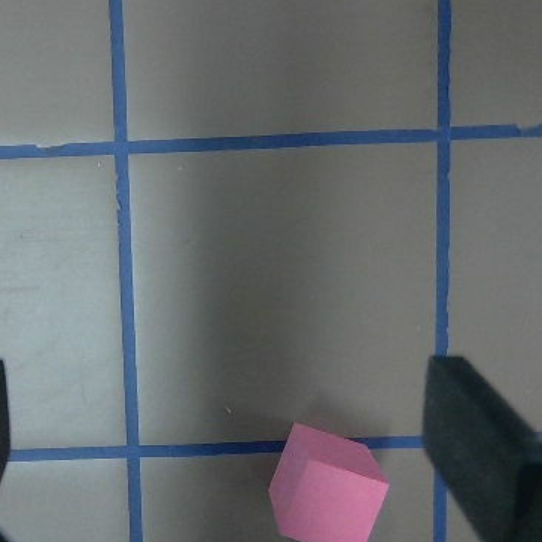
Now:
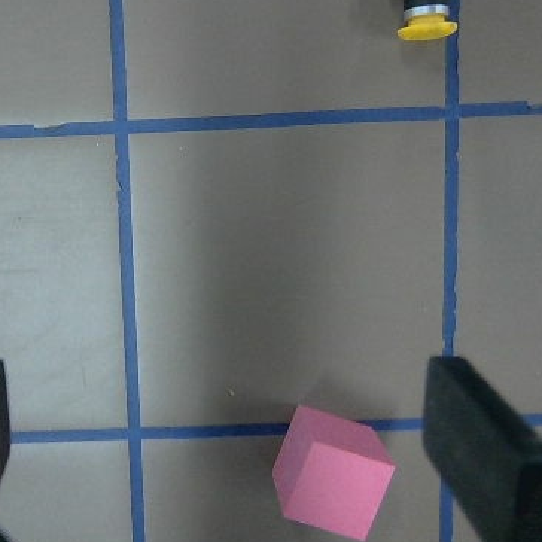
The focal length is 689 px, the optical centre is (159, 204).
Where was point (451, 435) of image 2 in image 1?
on the gripper
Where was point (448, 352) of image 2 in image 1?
hidden
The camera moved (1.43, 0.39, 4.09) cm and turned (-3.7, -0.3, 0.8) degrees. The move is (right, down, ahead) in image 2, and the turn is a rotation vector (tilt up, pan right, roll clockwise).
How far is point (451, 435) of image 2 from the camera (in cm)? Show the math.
Same point in image 1: it moves with the camera, so can't triangulate
Depth ≈ 12.7 cm
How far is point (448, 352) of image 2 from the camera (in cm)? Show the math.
Same point in image 1: hidden, so can't triangulate
Depth ≈ 48.5 cm
